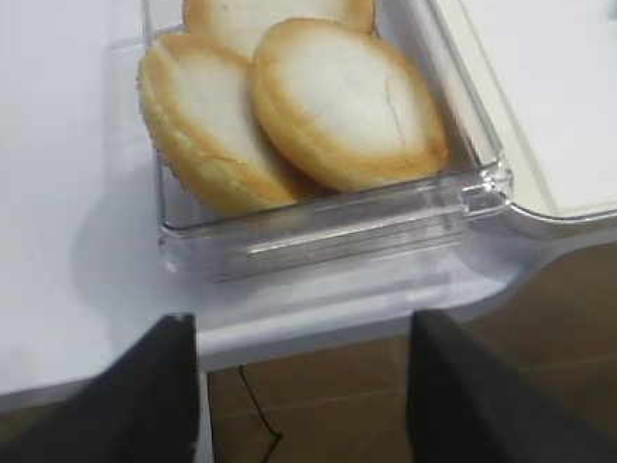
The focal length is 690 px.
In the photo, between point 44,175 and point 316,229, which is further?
point 44,175

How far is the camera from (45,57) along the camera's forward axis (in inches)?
15.20

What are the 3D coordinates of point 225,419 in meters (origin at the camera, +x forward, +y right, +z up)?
(1.085, -0.131, -0.296)

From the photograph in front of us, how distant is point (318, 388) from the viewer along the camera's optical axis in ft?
3.614

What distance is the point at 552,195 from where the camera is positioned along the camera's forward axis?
0.312m

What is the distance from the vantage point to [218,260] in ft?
0.877

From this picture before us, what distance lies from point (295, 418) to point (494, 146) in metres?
0.880

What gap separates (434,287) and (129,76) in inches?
7.97

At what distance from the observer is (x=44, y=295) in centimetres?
29.9

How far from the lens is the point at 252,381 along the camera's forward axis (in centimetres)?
112.1

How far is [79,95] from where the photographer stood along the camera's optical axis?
14.50 inches

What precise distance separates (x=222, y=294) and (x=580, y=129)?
0.610 feet

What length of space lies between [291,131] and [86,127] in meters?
0.139

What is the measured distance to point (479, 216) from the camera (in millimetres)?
280

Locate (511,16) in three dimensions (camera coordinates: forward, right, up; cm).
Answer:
(37.5, 10.9, 11.6)

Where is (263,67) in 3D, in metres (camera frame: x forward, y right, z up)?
(0.280, -0.018, 0.067)

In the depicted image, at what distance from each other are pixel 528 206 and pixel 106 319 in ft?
0.624

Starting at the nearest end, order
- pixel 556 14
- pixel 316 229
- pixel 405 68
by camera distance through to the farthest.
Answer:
pixel 316 229 → pixel 405 68 → pixel 556 14

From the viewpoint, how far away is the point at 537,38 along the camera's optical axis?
14.38 inches

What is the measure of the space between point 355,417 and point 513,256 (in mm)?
825

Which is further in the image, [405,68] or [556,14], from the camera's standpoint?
[556,14]

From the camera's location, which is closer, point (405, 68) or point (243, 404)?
point (405, 68)

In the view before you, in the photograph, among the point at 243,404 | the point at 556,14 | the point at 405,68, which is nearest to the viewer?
the point at 405,68
